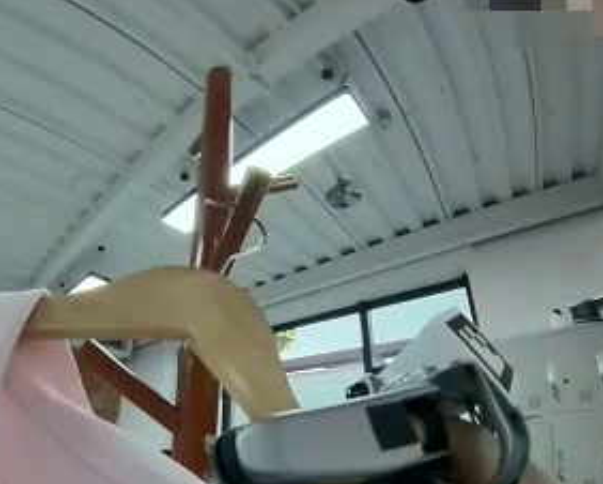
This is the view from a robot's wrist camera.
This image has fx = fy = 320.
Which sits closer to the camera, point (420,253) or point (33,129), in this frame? point (33,129)
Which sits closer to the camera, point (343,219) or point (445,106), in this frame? point (445,106)
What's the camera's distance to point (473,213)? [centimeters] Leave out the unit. 282
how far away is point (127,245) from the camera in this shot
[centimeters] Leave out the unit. 270
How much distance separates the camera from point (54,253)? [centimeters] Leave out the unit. 248
